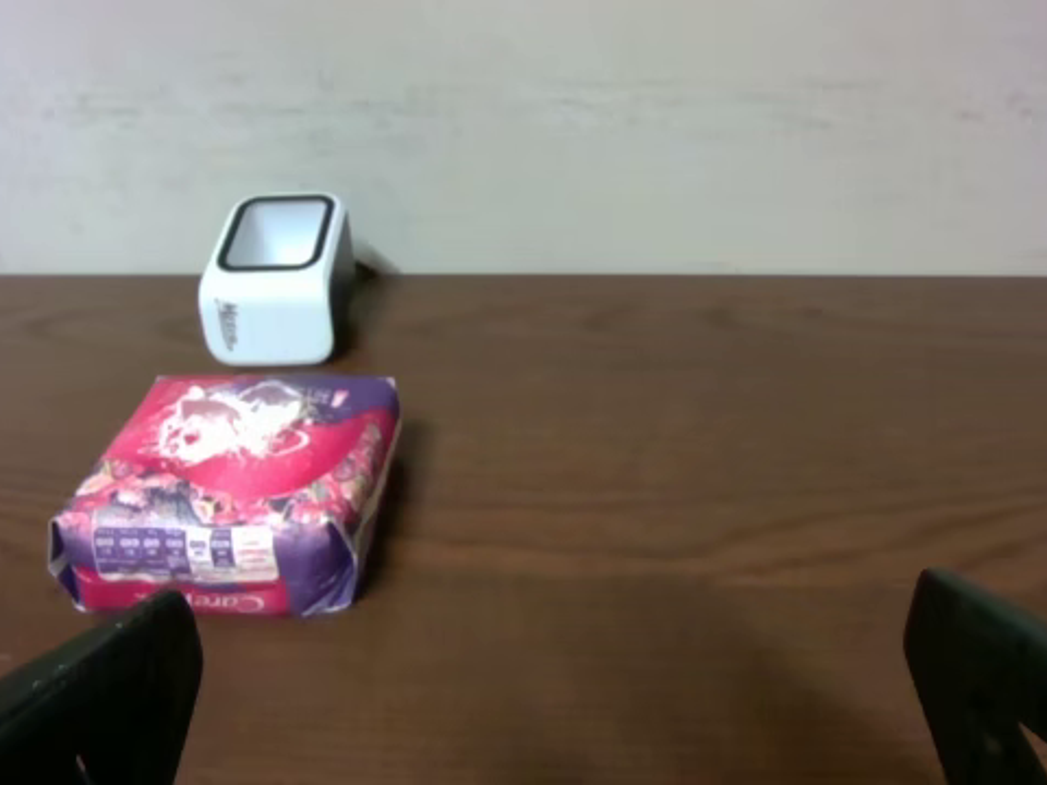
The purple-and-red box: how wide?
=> About 122 mm.
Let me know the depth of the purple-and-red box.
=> About 281 mm.
